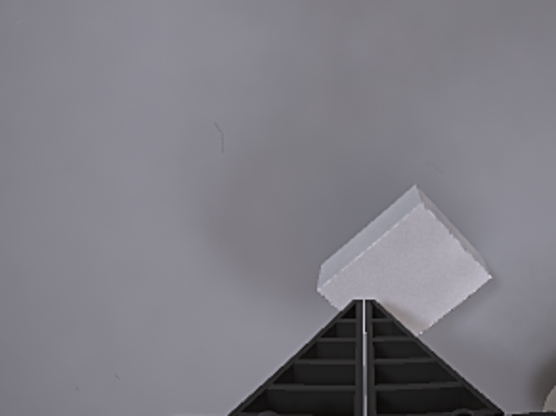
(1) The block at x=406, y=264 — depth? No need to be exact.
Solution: About 6 inches from the camera.
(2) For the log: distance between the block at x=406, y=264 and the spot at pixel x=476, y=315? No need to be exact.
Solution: approx 2 inches
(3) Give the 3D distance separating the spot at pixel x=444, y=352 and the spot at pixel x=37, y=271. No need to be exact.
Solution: Close to 7 inches.
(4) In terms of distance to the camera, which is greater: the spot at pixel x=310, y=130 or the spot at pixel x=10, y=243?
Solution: That would be the spot at pixel x=10, y=243.
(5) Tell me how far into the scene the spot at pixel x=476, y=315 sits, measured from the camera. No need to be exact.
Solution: 7 inches from the camera.
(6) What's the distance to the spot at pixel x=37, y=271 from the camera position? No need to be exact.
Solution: Maybe 8 inches.
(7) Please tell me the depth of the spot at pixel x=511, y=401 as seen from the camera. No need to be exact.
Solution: That's 7 inches.
